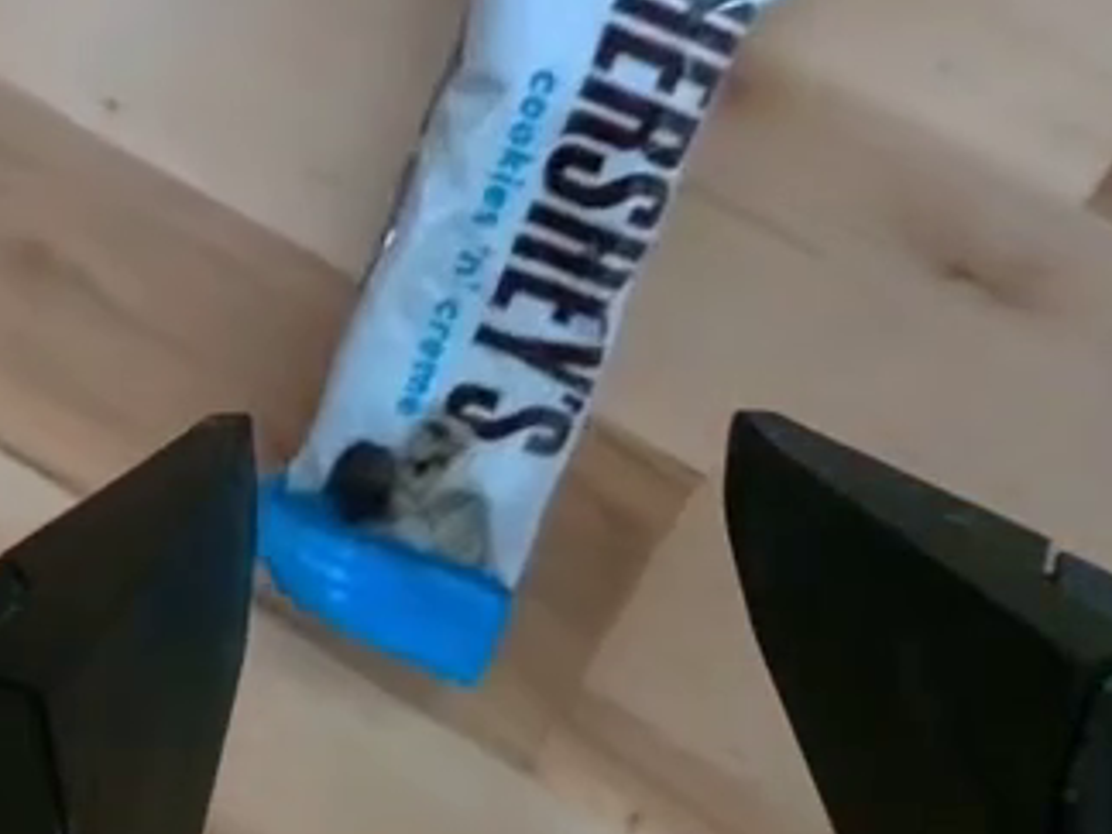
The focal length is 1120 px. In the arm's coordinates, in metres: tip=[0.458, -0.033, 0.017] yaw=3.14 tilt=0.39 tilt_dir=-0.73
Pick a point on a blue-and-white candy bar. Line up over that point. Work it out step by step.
Blue-and-white candy bar: pixel (561, 368)
Going straight down, the gripper lands at: (528, 439)
Error right in the image ≈ 0.003 m
Error up in the image ≈ 0.007 m
Image right, in the arm's axes = (cos(yaw), sin(yaw)) = (cos(3.14), sin(3.14)) = (-1.000, 0.002)
Image up, in the arm's axes = (-sin(yaw), cos(yaw)) = (-0.002, -1.000)
Move = error right × image right + error up × image up = 0.003 × (-1.000, 0.002) + 0.007 × (-0.002, -1.000) = (-0.003, -0.007) m
Target = tip + move = (0.458, -0.033) + (-0.003, -0.007) = (0.455, -0.040) m
Length of the move = √((-0.003)² + (-0.007)²) = 0.008 m
Lined up before moving (within 0.02 m)? 0.008 < 0.02, so yes
